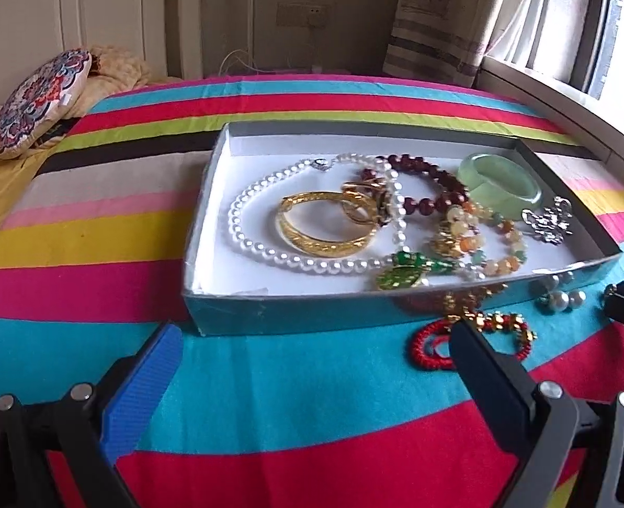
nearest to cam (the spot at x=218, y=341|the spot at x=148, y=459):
the spot at x=148, y=459
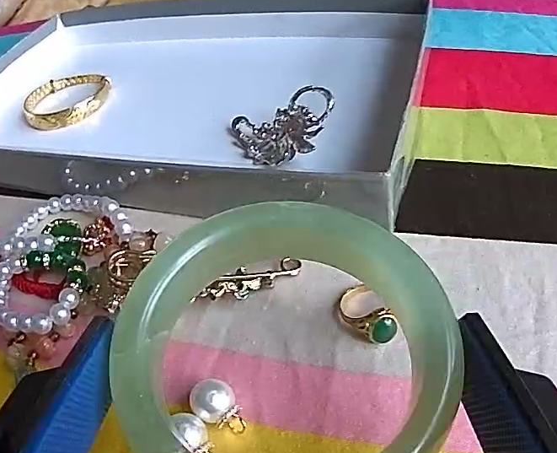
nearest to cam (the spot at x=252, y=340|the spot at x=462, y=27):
the spot at x=252, y=340
